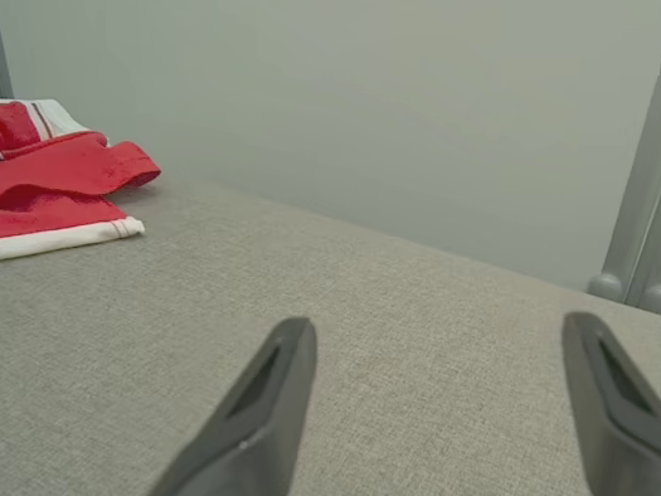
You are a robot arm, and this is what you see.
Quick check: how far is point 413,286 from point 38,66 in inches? 35.3 inches
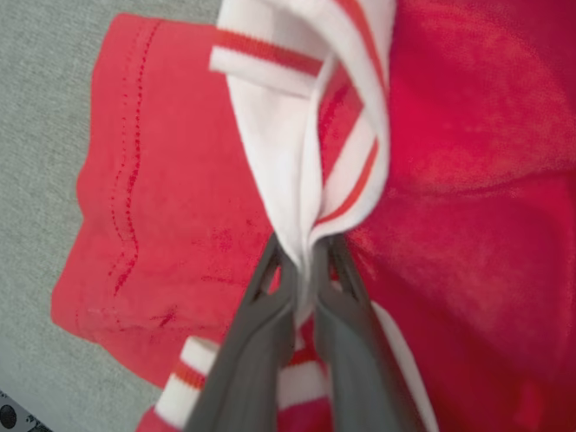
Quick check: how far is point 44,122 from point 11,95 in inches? 0.9 inches
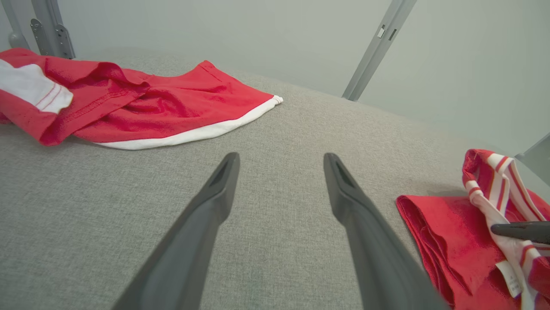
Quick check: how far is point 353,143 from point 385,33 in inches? 21.5 inches
